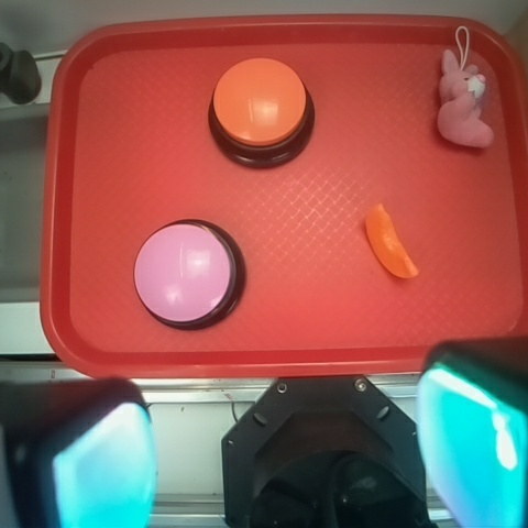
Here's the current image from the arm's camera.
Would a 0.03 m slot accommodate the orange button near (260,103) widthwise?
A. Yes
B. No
B. No
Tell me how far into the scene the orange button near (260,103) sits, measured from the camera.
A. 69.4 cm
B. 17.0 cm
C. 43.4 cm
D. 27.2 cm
D. 27.2 cm
